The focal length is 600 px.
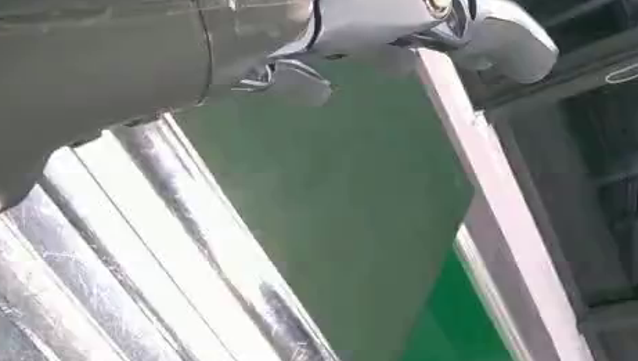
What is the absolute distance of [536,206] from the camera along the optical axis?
2.81 metres

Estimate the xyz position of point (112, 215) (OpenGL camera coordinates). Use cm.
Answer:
(-9.7, -1.7, -29.7)

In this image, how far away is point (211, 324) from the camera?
0.32 meters

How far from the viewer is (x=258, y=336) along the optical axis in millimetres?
328

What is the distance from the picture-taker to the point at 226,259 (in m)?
0.32

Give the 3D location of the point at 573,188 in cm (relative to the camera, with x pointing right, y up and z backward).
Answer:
(122.6, -3.7, -272.7)

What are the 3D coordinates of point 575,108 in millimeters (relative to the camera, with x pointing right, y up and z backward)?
(1155, 327, -2575)

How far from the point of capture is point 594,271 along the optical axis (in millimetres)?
2848

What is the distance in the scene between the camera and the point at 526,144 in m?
2.74

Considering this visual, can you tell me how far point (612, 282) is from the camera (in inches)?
111.30

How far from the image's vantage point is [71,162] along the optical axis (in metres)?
0.29

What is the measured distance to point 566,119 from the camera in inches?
102.83
